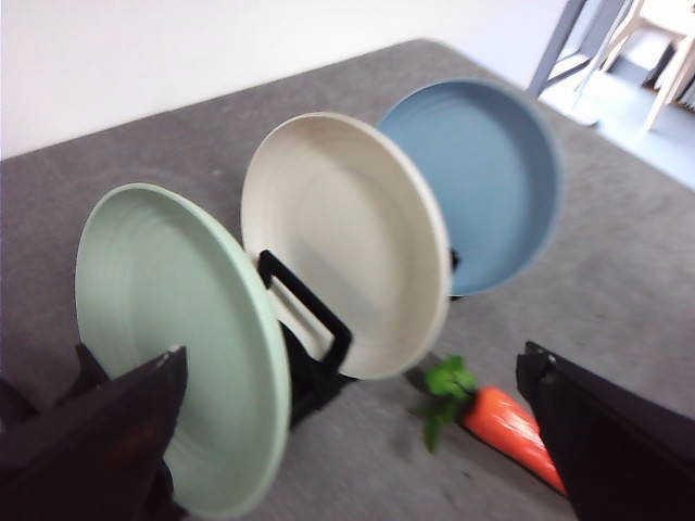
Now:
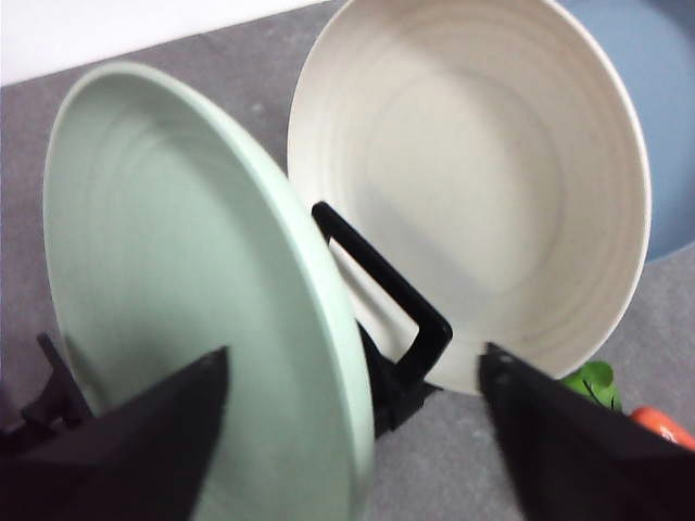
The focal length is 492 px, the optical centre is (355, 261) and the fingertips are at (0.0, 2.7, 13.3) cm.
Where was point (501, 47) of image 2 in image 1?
[369, 158]
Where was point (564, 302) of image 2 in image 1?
[417, 314]
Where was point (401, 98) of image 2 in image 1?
[316, 181]
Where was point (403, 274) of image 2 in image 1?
[321, 299]
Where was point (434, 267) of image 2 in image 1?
[344, 294]
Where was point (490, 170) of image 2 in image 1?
[372, 231]
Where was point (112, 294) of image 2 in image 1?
[124, 317]
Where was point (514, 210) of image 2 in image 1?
[387, 256]
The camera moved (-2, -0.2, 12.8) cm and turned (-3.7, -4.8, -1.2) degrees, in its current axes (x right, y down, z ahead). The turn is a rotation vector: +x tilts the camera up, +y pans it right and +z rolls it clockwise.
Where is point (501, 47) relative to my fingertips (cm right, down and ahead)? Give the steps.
Match in image 1: (369, 158)
Lens distortion: small
Without the rotation = (369, 158) rotated by (3.7, 4.8, 1.2) degrees = (414, 124)
Disparity in x = 414 - 501 = -87 px
Pixels from centre = 414 - 355 = 59 px
Depth = (focal length * move right - pixels from centre * move ahead) / disparity = (492 * (-2) - 59 * 12.8) / (-87) = (-984 - 755.2) / (-87) = -1739.2 / (-87) = 20.0 cm
Right of the camera = (x - centre x) * depth / focal length = (501 - 355) * 20.0 / 492 = 5.9 cm
Down from the camera = (y - centre y) * depth / focal length = (47 - 261) * 20.0 / 492 = -8.7 cm
From the fingertips = (right, down, depth) - fingertips = (5.9, -8.7, 20.0) - (0.0, 2.7, 13.3) = (5.9, -11.4, 6.7) cm
Between the fingers? no
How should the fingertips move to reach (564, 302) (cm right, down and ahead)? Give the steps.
Match in image 1: (417, 314)
Lens distortion: small
Without the rotation = (417, 314) rotated by (3.7, 4.8, 1.2) degrees = (458, 284)
Disparity in x = 458 - 564 = -106 px
Pixels from centre = 458 - 355 = 103 px
Depth = (focal length * move right - pixels from centre * move ahead) / disparity = (492 * (-2) - 103 * 12.8) / (-106) = (-984 - 1318.4) / (-106) = -2302.4 / (-106) = 21.7 cm
Right of the camera = (x - centre x) * depth / focal length = (564 - 355) * 21.7 / 492 = 9.2 cm
Down from the camera = (y - centre y) * depth / focal length = (302 - 261) * 21.7 / 492 = 1.8 cm
From the fingertips = (right, down, depth) - fingertips = (9.2, 1.8, 21.7) - (0.0, 2.7, 13.3) = (9.2, -0.9, 8.4) cm
Between the fingers? no
